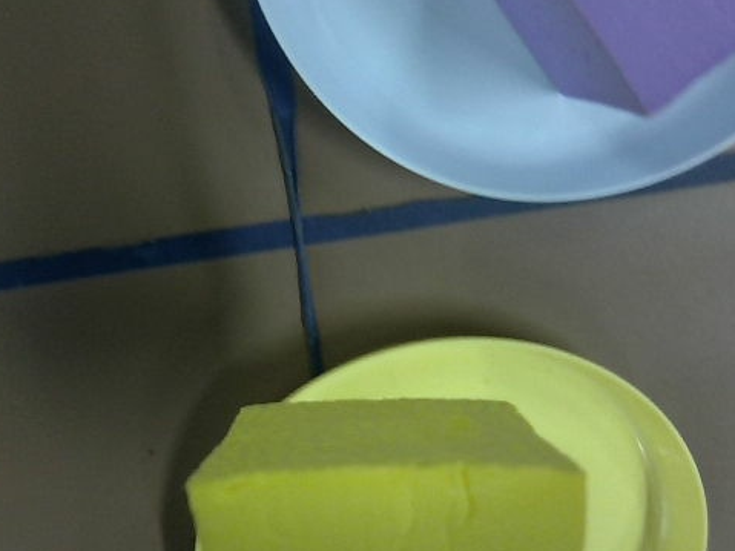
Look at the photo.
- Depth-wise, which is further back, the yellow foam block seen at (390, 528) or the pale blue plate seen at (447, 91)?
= pale blue plate
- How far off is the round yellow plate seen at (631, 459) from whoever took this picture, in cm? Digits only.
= 27.2
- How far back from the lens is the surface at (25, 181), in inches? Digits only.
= 8.9
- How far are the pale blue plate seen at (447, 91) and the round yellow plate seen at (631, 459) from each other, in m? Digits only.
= 0.155
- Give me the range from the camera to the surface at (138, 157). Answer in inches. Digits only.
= 9.0
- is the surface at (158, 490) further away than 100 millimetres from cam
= yes
